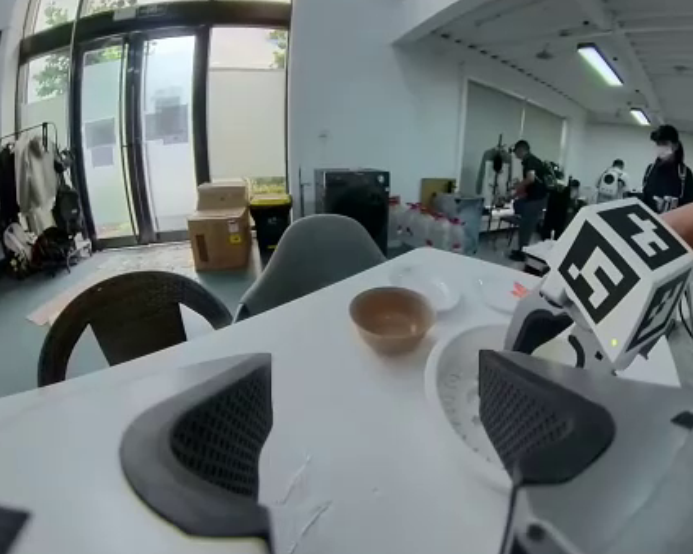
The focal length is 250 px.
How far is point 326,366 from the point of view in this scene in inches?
13.15

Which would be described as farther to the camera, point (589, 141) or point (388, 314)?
point (589, 141)

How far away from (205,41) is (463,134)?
3.71 metres

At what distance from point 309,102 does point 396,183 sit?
5.066 ft

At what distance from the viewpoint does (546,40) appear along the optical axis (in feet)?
5.16

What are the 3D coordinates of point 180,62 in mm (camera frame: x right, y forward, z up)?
(-1997, 1957, 2297)

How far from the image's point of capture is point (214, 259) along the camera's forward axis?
7.122ft

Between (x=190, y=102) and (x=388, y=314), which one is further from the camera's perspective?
(x=190, y=102)

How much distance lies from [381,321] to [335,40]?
327.6 cm

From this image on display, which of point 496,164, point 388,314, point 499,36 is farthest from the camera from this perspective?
point 496,164

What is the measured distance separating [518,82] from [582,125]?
2622 mm

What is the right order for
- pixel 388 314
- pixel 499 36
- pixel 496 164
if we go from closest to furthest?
pixel 388 314
pixel 499 36
pixel 496 164

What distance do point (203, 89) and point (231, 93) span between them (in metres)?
0.33

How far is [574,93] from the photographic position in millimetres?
2891

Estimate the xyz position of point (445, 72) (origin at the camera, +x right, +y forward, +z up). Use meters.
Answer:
(1.336, 2.593, 2.854)

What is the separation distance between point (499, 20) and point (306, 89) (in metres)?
2.39

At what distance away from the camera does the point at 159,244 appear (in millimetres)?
2734

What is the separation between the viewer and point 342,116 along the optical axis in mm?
2579

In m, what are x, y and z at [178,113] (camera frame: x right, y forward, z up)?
(-1.987, 2.230, 1.760)

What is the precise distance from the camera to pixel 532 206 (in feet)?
9.02

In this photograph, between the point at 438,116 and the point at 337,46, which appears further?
the point at 438,116

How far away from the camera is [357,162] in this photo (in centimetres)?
289.3

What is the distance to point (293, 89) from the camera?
229.1 centimetres
